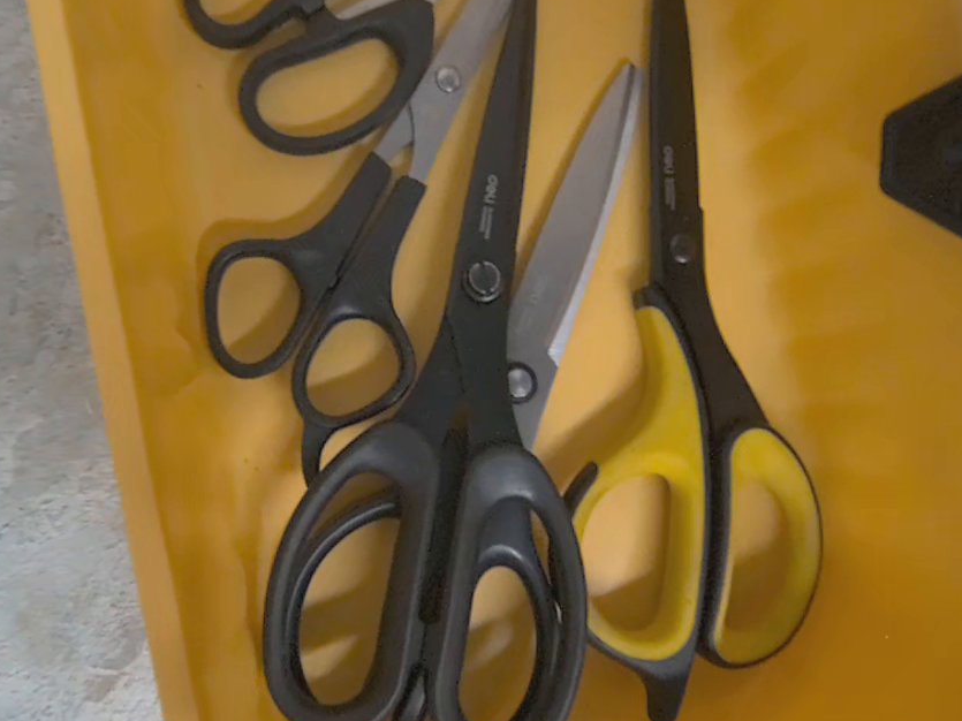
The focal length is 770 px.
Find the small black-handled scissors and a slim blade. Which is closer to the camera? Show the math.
Small black-handled scissors: pixel (468, 496), depth ≈ 16.3 cm
Slim blade: pixel (545, 309), depth ≈ 18.6 cm
Depths: 16.3 < 18.6
Answer: small black-handled scissors
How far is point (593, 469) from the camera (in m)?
0.185
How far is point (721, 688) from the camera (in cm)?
18.8
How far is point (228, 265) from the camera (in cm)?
18.0
